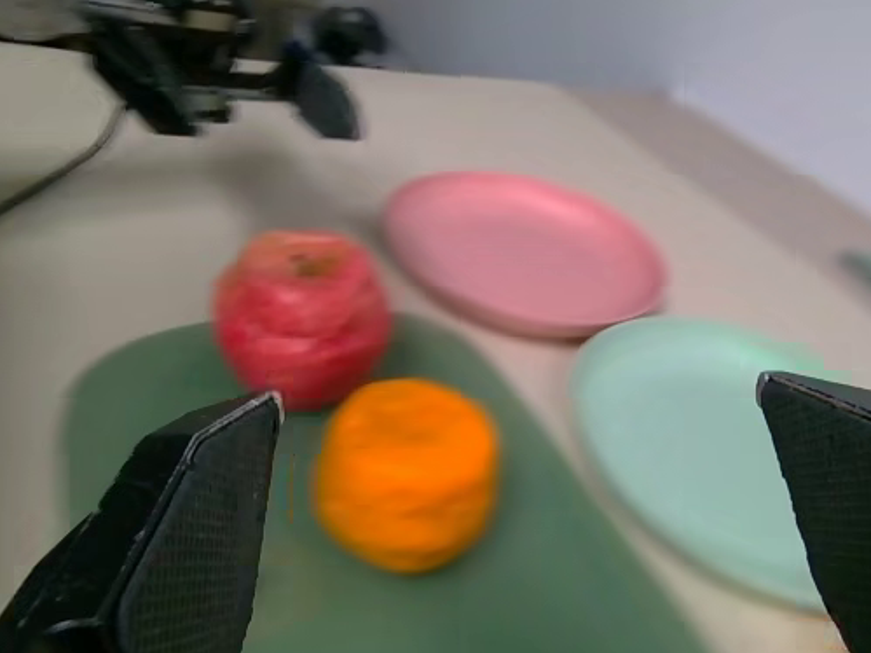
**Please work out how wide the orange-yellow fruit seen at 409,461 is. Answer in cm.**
about 6.8 cm

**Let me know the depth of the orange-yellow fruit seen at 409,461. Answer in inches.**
about 9.6 in

